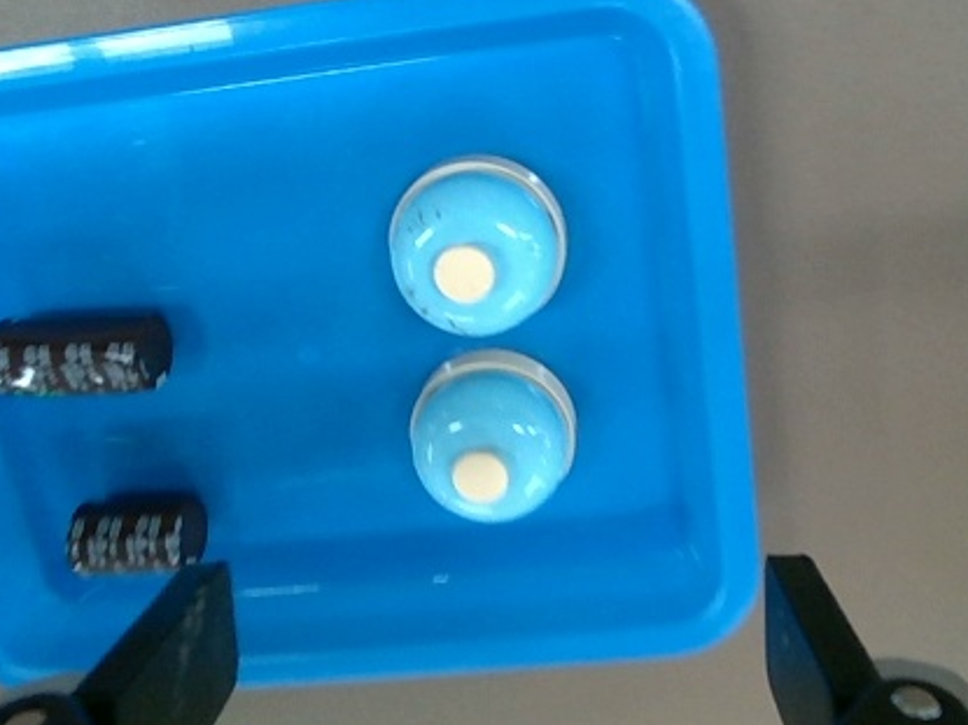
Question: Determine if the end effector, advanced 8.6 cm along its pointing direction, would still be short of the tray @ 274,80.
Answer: Yes.

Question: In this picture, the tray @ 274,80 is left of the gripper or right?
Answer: Left.

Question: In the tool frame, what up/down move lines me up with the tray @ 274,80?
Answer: Up: 10.0 cm.

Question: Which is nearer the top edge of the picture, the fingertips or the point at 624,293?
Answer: The point at 624,293.

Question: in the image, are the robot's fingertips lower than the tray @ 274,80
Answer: Yes.

